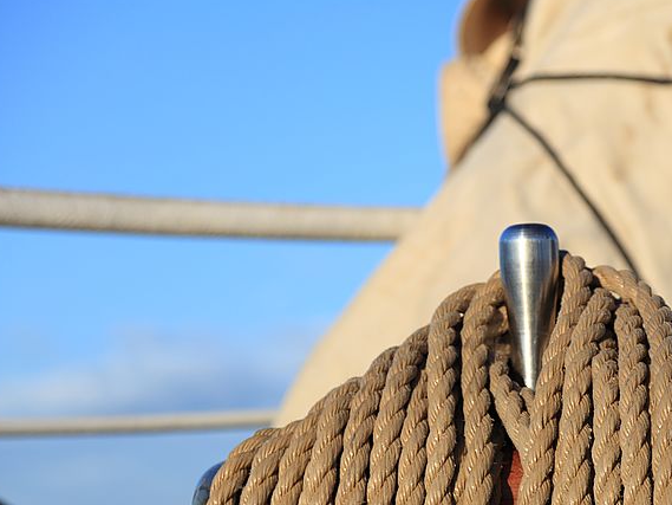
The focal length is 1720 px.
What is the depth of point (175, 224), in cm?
178.2
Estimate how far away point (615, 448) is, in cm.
86.4
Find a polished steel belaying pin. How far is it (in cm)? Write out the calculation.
Pixel: (529, 292)
Opposite edges: (529, 224), (529, 387)
Size in pixels = 387 - 224 = 163 px
Physical size ≈ 8.7 cm
Depth = focal length × physical size / size in pixels = 1720 × 8.7 / 163 = 91.8 cm
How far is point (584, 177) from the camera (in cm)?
154.9
